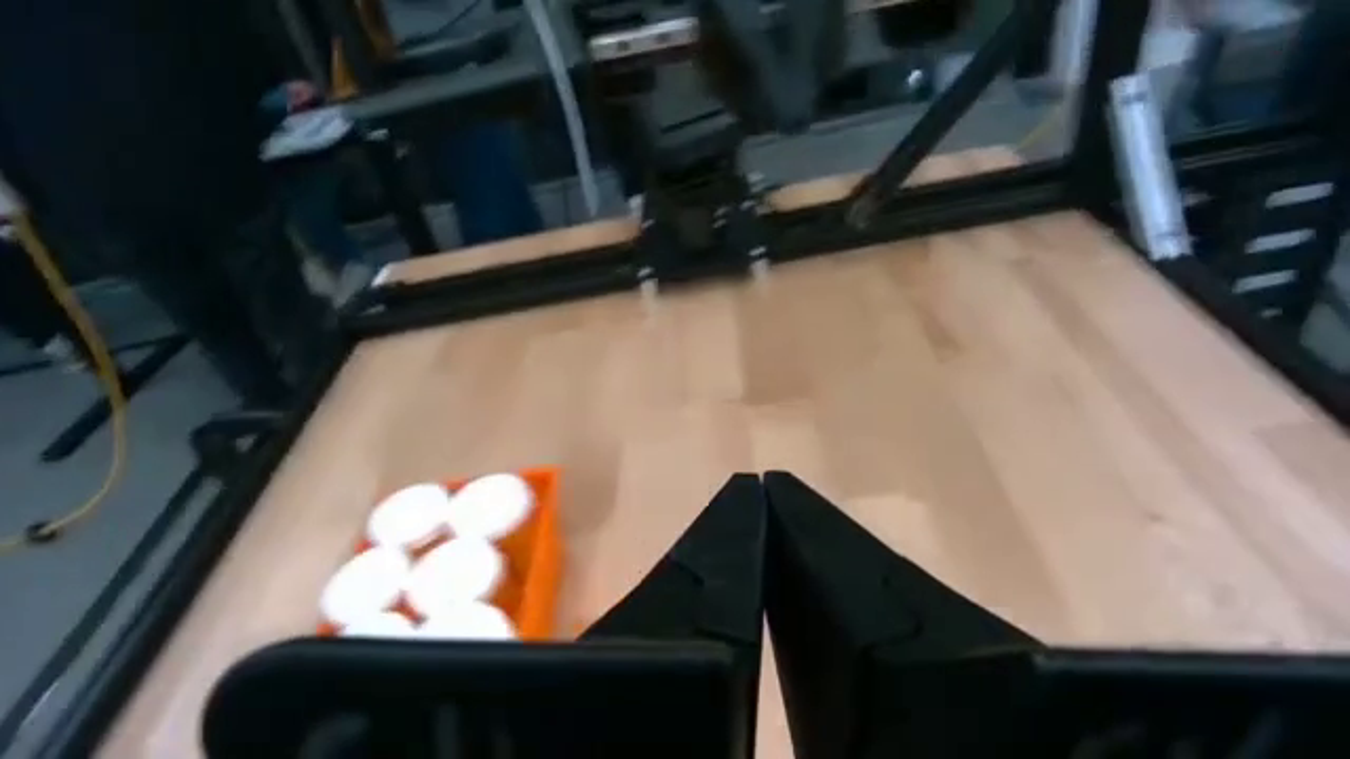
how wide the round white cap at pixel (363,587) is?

roughly 4.7 cm

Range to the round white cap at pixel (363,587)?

It's about 34.5 cm away.

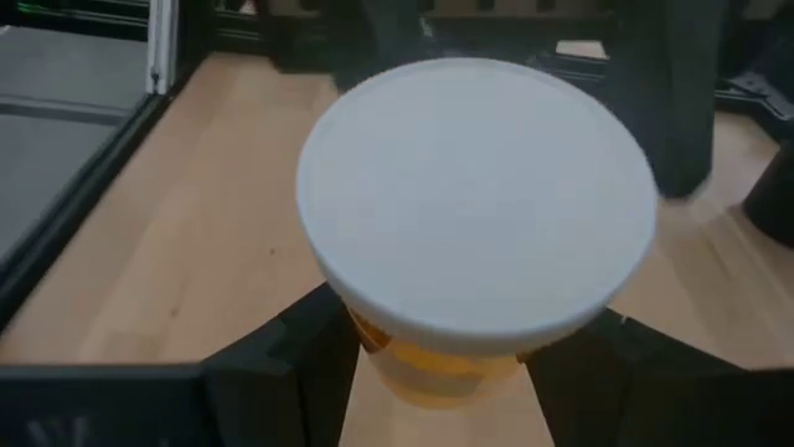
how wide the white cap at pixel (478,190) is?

roughly 4.8 cm

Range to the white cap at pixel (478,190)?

It's about 5.7 cm away.

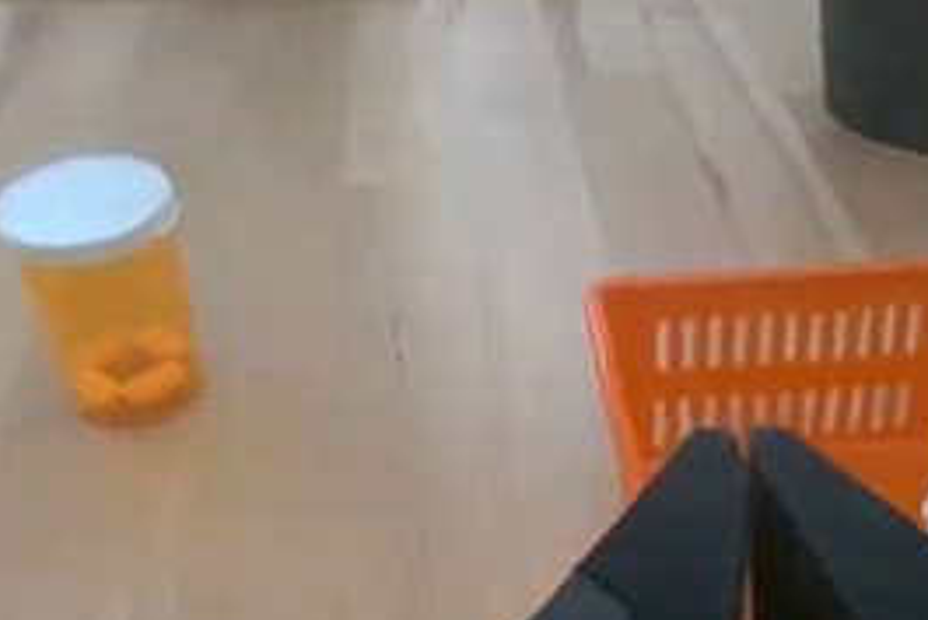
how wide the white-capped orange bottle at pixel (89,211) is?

roughly 3.9 cm

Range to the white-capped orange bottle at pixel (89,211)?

It's about 30.0 cm away.

